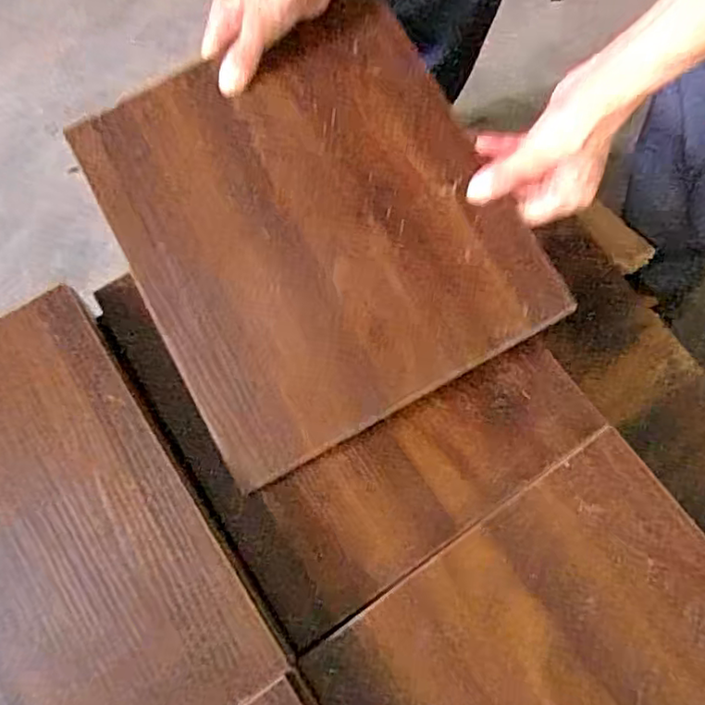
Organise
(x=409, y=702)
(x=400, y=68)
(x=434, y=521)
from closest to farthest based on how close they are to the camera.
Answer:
(x=409, y=702)
(x=434, y=521)
(x=400, y=68)

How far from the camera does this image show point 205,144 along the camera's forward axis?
52.1 cm

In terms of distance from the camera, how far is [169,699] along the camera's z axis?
1.332ft

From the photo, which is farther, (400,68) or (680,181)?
(680,181)

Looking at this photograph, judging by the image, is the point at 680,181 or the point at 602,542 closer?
the point at 602,542

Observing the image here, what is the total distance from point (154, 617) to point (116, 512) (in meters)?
0.078

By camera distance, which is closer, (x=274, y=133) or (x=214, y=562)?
(x=214, y=562)

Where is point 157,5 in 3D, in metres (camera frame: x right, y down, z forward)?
(-0.399, -0.712, 1.250)

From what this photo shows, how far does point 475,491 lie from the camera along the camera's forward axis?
488mm

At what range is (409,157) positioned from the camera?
0.518 m

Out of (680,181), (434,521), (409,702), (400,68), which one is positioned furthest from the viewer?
(680,181)

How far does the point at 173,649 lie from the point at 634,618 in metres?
0.332

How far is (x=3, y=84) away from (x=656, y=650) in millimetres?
1334

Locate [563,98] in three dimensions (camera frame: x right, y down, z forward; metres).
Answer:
(0.152, -0.183, 0.439)

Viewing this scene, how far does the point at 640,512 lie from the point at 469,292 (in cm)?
22.1

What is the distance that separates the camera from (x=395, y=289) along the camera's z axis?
50.3cm

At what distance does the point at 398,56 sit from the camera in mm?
534

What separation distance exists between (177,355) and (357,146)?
0.753 feet

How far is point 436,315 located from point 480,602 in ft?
0.723

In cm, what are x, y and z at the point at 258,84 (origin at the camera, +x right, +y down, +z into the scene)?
(-8.0, -22.7, 51.8)

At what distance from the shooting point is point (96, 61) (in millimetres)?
1197

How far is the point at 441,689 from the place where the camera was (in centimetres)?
43.4

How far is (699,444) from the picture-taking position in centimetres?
75.3
